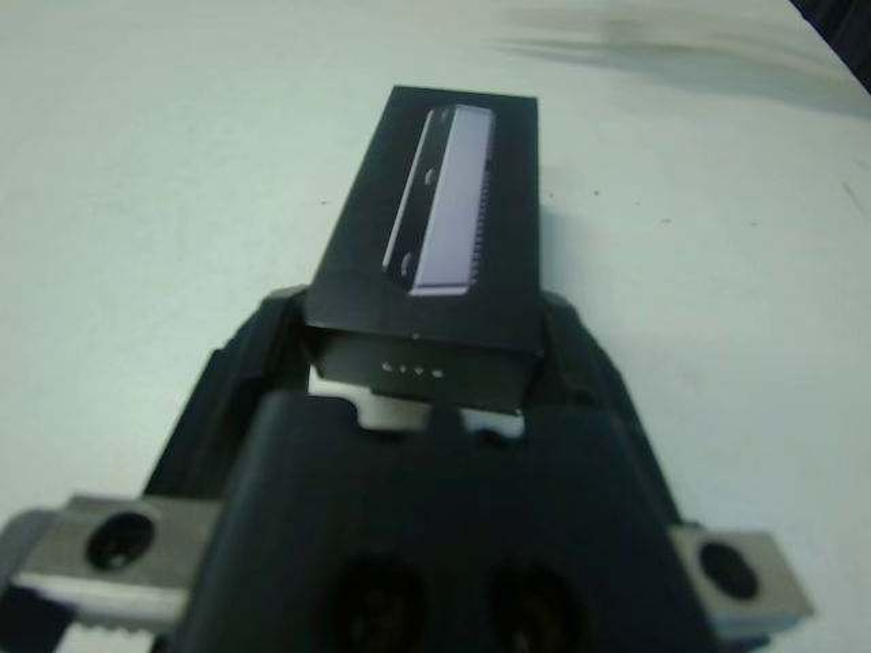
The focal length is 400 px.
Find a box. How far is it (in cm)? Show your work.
Pixel: (425, 293)
Edge pixels: (332, 238), (538, 256)
Apparent size = √((538 − 332)² + (256 − 238)²) = 207 px
Real size ≈ 5.3 cm
Distance from the camera = focal length × real size ÷ apparent size = 400 × 5.3 ÷ 207 = 10.2 cm
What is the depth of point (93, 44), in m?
0.257
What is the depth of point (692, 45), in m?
0.269
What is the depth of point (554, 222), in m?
0.172
